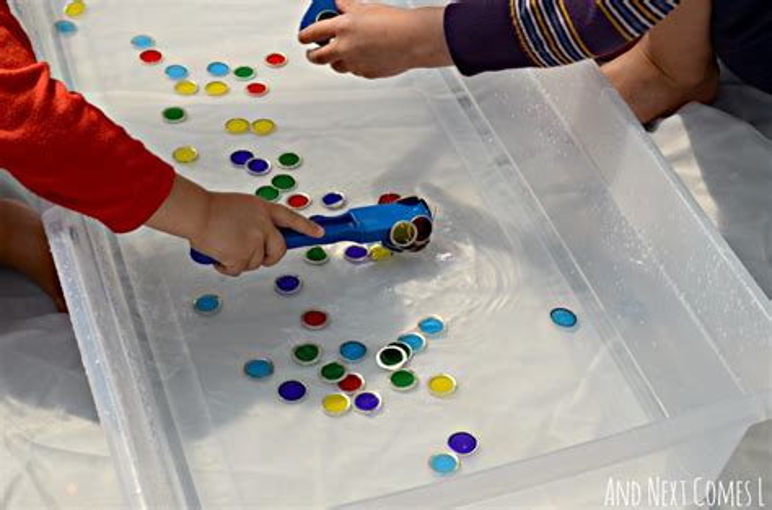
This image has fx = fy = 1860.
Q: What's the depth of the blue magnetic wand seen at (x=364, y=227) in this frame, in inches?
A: 54 in
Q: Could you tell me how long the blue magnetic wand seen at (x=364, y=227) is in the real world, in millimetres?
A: 180 mm
